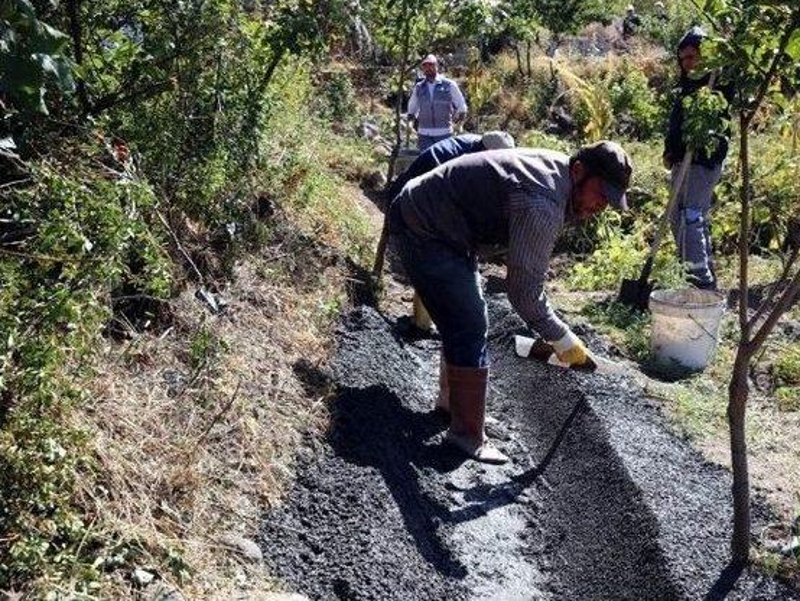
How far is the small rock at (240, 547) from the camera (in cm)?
344.7
